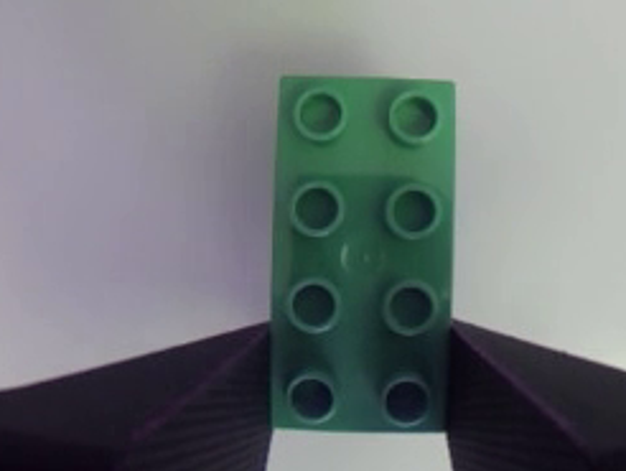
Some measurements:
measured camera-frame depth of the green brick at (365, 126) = 97 mm
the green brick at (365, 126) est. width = 30 mm
